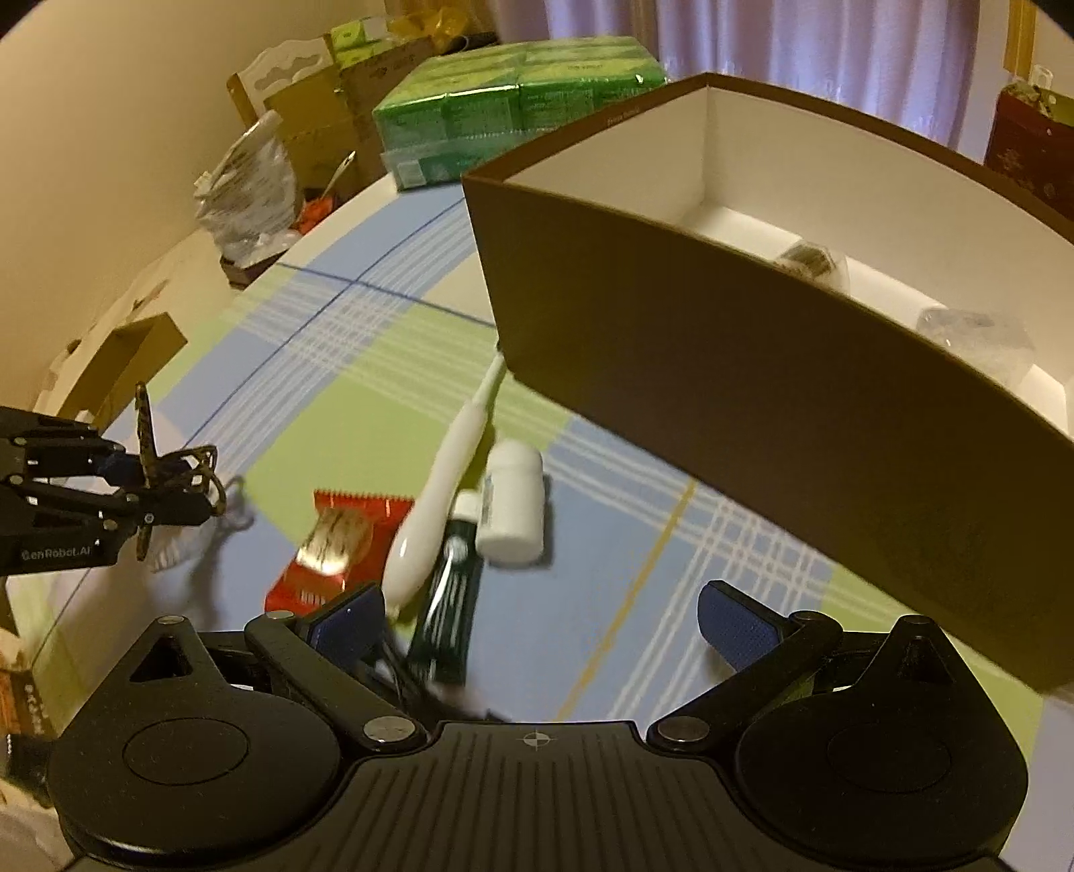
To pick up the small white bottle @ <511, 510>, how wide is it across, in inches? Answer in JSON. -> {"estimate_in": 1.0}
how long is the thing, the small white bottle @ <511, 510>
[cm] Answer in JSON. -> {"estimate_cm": 5.4}
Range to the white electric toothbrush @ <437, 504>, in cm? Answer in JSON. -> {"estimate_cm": 20.6}
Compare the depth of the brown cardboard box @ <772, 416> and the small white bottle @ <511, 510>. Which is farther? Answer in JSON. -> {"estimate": "small white bottle"}
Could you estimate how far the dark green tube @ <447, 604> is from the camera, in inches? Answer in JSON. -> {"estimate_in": 7.6}
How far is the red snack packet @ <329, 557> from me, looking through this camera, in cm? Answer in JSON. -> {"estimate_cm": 18.7}
